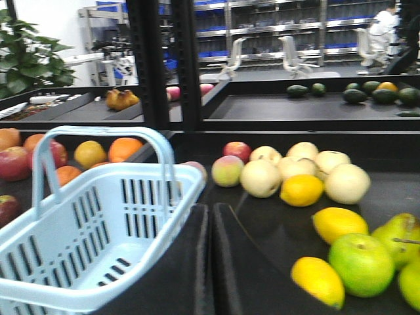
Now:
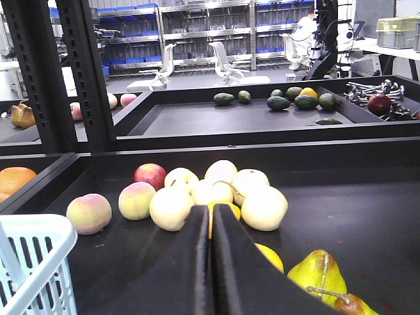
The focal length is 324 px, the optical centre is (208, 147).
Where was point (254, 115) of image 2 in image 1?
[329, 107]
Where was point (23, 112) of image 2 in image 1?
[117, 96]
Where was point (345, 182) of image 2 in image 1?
out of view
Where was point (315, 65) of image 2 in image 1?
[393, 61]
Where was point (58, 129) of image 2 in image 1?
[157, 109]
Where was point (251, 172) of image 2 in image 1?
[333, 153]
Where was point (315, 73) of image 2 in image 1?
[393, 69]
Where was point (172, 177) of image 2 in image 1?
[259, 153]
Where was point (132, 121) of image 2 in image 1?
[212, 107]
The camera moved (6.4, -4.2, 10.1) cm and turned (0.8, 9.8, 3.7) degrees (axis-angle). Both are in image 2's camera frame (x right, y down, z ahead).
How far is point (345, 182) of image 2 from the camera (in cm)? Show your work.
Same point in image 1: out of view, so can't triangulate
Depth: about 73.6 cm
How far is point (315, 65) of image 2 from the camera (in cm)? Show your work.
Same point in image 1: (393, 61)
Lens distortion: small
Without the rotation = (393, 61) rotated by (-0.8, -9.8, -3.7) degrees = (320, 63)
Shift in x = 320 - 315 = 5 px, too small to triangulate
Depth: about 243.7 cm
